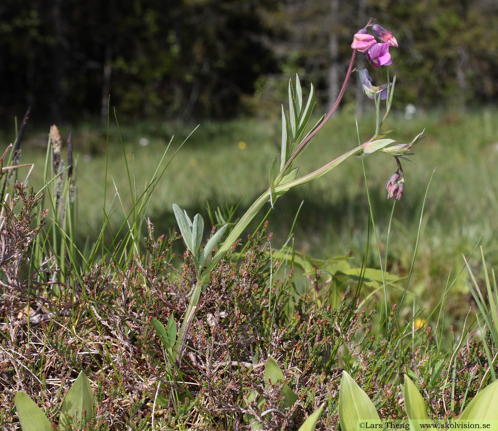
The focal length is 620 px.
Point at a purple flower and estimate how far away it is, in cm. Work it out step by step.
Location: (371, 87)
Opposite edges: (358, 72), (385, 98)
Apparent size = √((385 − 358)² + (98 − 72)²) = 37 px
Real size ≈ 1.7 cm
Distance = focal length × real size ÷ apparent size = 620 × 1.7 ÷ 37 = 28.5 cm
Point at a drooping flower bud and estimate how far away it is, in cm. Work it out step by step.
Location: (395, 186)
Opposite edges: (394, 198), (398, 169)
Apparent size = √((398 − 394)² + (198 − 169)²) = 29 px
Real size ≈ 1.3 cm
Distance = focal length × real size ÷ apparent size = 620 × 1.3 ÷ 29 = 27.8 cm
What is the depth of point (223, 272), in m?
0.315
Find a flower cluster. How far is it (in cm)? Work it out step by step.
Location: (374, 47)
Opposite edges: (356, 33), (391, 62)
Apparent size = √((391 − 356)² + (62 − 33)²) = 45 px
Real size ≈ 2.0 cm
Distance = focal length × real size ÷ apparent size = 620 × 2.0 ÷ 45 = 27.6 cm
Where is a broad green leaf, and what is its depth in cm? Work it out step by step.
Location: (306, 111)
Opposite edges: (299, 135), (314, 87)
Apparent size = √((314 − 299)² + (135 − 87)²) = 50 px
Real size ≈ 2.2 cm
Distance = focal length × real size ÷ apparent size = 620 × 2.2 ÷ 50 = 27.3 cm
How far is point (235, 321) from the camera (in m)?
0.295
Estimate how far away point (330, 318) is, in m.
0.309
